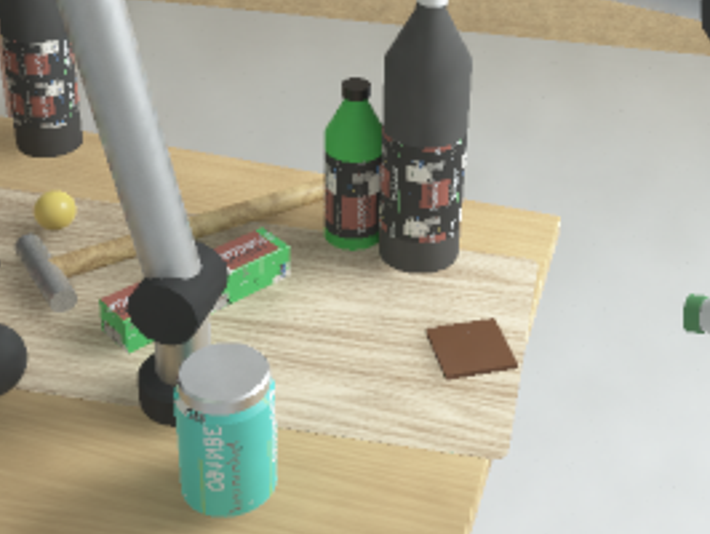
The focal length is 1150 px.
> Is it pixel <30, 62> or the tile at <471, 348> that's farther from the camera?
That would be pixel <30, 62>.
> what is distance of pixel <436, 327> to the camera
Somewhere near 115 cm.
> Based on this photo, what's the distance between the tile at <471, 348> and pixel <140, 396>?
About 31 cm, straight-line.
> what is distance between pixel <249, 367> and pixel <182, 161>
Approximately 55 cm.
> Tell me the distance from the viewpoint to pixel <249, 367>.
92 cm from the camera.
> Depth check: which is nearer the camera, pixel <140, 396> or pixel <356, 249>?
Pixel <140, 396>, it seems.
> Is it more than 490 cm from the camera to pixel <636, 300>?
Nope
